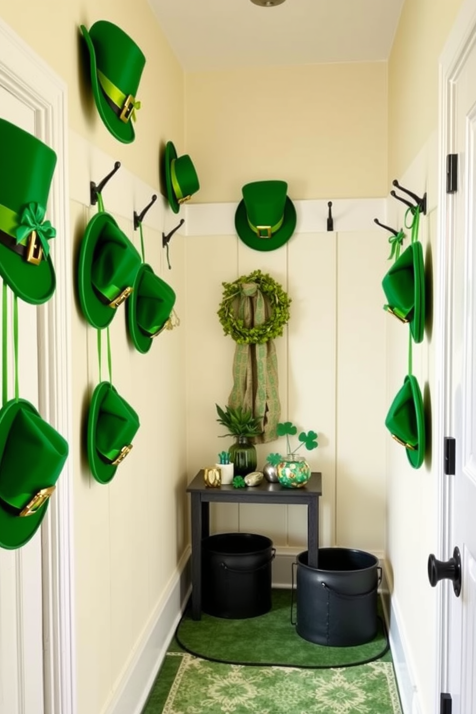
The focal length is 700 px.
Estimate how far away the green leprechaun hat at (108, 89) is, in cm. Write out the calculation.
Opposite edges: (106, 20), (130, 144)
Physical span ≈ 33.5 cm
Apparent span = √((130 − 106)² + (144 − 20)²) = 126 px
Depth = focal length × physical span / apparent span = 700 × 33.5 / 126 = 186.1 cm
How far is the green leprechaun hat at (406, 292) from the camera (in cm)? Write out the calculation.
Opposite edges: (413, 242), (416, 343)
Physical span ≈ 29.3 cm
Apparent span = √((416 − 413)² + (343 − 242)²) = 101 px
Depth = focal length × physical span / apparent span = 700 × 29.3 / 101 = 203.1 cm
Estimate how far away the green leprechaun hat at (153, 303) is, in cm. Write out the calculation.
Opposite edges: (161, 278), (134, 348)
Physical span ≈ 24.8 cm
Apparent span = √((161 − 134)² + (348 − 278)²) = 75 px
Depth = focal length × physical span / apparent span = 700 × 24.8 / 75 = 231.5 cm
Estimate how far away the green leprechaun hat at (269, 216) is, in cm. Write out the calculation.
Opposite edges: (265, 180), (265, 252)
Physical span ≈ 31.2 cm
Apparent span = 252 − 180 = 72 px
Depth = focal length × physical span / apparent span = 700 × 31.2 / 72 = 303.3 cm
